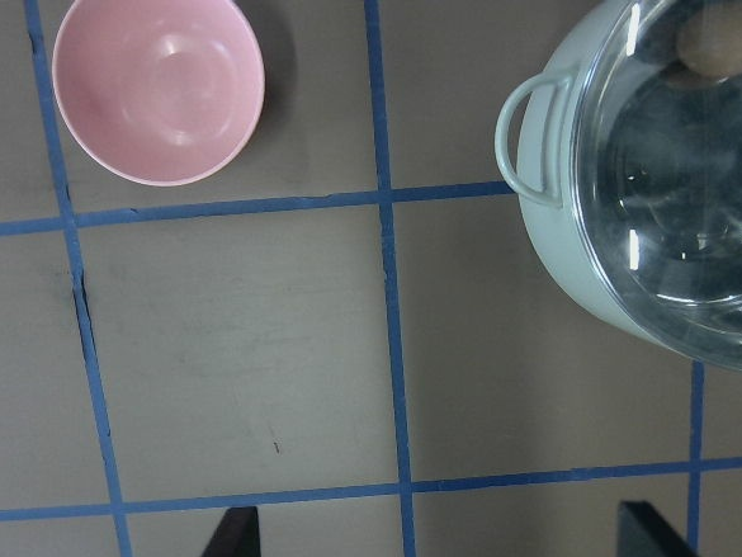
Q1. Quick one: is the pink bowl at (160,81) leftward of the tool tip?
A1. yep

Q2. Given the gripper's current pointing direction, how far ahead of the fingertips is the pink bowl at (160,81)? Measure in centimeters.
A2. The pink bowl at (160,81) is 27.2 centimeters ahead.

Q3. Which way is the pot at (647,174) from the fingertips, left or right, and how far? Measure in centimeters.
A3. Maybe 16.5 centimeters right.

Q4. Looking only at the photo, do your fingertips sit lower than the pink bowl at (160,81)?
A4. Yep.

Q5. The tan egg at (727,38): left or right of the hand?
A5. The answer is right.

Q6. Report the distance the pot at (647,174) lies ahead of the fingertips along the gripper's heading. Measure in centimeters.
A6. Something like 25.4 centimeters.

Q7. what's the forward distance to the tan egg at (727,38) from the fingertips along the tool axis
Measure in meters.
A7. Around 0.207 meters forward.

